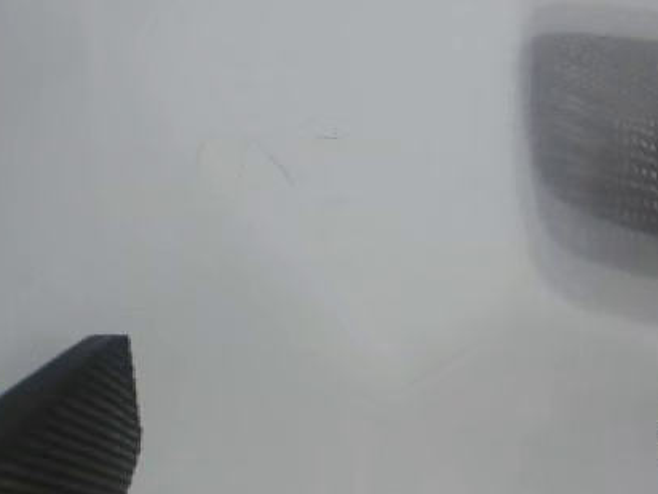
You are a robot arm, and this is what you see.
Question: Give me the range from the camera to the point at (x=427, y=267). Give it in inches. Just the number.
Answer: 16.2

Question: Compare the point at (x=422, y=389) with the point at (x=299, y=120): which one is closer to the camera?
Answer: point at (x=422, y=389)

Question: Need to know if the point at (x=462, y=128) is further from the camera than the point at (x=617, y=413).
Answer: Yes.

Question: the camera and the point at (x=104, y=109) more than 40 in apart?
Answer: No.

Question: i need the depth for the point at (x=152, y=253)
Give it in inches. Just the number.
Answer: 16.3

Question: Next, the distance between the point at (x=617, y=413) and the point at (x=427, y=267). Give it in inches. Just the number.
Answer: 4.4

